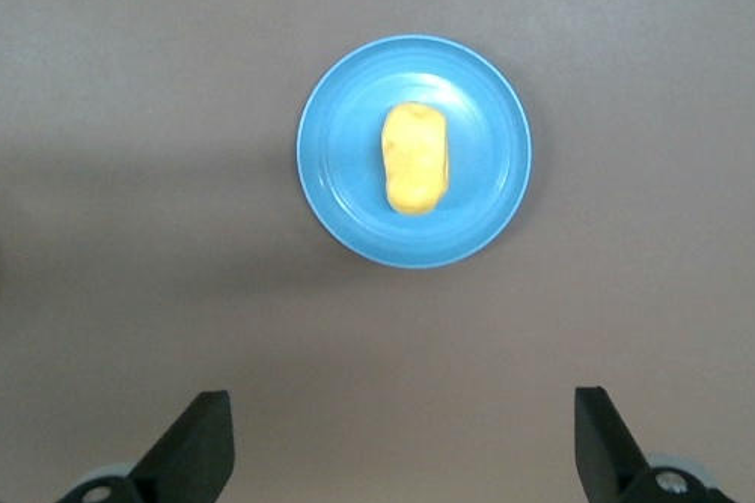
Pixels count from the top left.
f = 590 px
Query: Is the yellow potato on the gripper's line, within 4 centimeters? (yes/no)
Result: no
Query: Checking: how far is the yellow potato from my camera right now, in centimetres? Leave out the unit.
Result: 46.1
